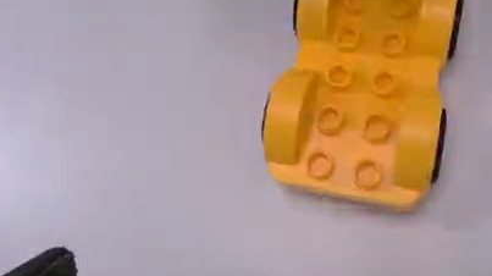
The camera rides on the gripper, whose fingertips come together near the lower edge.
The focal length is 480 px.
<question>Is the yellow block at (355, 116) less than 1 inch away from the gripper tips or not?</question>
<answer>no</answer>
